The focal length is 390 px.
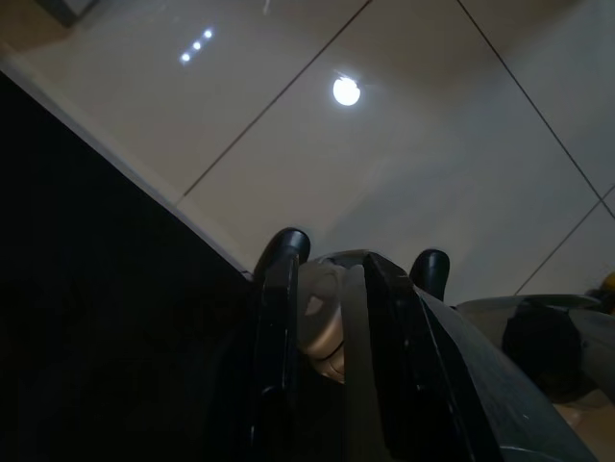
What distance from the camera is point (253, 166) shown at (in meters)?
0.61

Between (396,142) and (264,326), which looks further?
(396,142)

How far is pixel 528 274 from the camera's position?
2.405 ft

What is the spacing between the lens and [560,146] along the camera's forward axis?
2.318 feet

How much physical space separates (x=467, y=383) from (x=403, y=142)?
606 millimetres

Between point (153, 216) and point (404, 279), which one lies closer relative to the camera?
point (404, 279)

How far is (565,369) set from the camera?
0.28 m

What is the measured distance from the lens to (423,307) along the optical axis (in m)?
0.08

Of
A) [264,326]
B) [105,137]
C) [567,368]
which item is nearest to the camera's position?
[264,326]

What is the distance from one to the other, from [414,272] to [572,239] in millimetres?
327

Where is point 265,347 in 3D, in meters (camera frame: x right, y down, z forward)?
(-0.009, 0.023, 0.074)

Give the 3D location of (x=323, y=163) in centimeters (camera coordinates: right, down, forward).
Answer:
(2.0, -10.6, 62.5)

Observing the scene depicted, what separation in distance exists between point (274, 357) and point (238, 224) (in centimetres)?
55.7

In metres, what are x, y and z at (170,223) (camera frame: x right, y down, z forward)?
(-0.228, -0.009, 0.629)

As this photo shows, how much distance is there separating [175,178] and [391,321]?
1.852ft

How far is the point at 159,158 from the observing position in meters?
0.58

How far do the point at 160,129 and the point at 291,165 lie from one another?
0.20 meters

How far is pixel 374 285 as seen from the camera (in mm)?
95

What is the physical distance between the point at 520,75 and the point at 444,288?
394mm

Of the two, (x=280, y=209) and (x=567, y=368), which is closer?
(x=567, y=368)

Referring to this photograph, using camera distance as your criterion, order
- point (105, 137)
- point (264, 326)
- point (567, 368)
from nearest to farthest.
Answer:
1. point (264, 326)
2. point (567, 368)
3. point (105, 137)

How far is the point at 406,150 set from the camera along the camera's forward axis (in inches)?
25.15

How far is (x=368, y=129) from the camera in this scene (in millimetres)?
627
